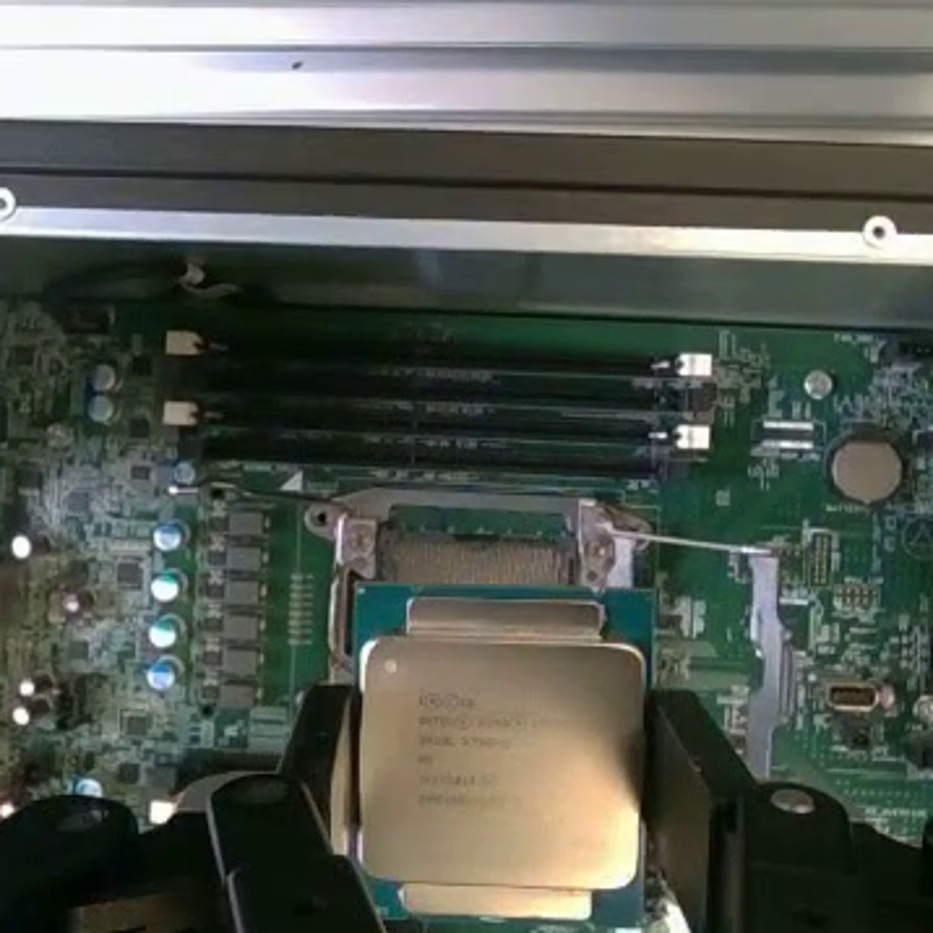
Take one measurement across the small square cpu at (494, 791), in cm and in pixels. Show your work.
Physical size ~ 4.1 cm
Endpoints: (491, 916), (501, 601)
Size in the image = sqrt((501 - 491)**2 + (916 - 601)**2) = 315 px
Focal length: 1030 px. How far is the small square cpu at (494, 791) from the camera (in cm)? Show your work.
Distance from the camera = focal length * physical size / size in the image = 1030 * 4.1 / 315 = 13.4 cm
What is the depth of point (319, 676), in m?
0.310
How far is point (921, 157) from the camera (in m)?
0.156
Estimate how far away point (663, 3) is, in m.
0.323
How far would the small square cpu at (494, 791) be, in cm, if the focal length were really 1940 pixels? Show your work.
Distance from the camera = focal length * physical size / size in the image = 1940 * 4.1 / 315 = 25.3 cm
